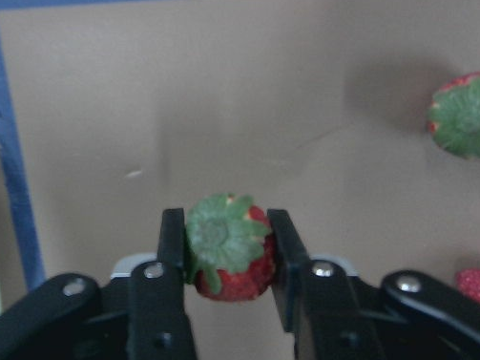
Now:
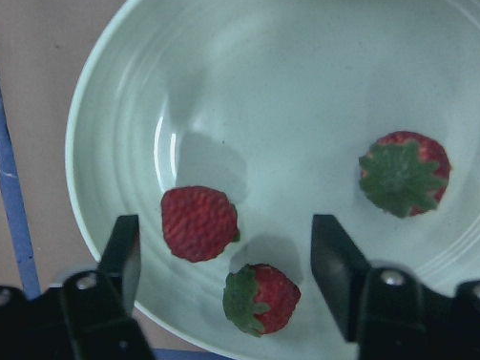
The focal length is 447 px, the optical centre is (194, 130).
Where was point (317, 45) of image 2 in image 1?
out of view
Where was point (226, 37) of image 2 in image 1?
out of view
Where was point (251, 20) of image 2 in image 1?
out of view
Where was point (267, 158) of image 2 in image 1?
out of view
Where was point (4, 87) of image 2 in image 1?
out of view
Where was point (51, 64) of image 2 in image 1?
out of view
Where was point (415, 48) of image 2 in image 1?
out of view
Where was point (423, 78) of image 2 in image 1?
out of view
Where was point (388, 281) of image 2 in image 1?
on the gripper
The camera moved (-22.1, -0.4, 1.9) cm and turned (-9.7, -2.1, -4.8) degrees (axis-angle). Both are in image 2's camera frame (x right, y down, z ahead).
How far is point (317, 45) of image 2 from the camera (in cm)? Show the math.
Same point in image 1: out of view, so can't triangulate
Depth ~ 16.6 cm
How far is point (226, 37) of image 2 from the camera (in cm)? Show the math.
Same point in image 1: out of view, so can't triangulate
Depth ~ 16.6 cm
